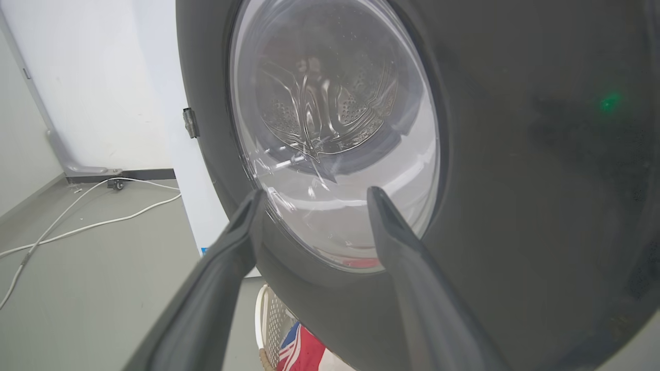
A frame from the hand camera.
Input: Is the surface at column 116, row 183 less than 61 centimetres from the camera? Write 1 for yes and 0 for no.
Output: 0
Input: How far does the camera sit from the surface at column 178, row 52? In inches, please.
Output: 14.2 inches
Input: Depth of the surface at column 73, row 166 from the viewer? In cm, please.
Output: 100.0 centimetres
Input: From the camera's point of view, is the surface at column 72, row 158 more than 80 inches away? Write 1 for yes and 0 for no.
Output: 0
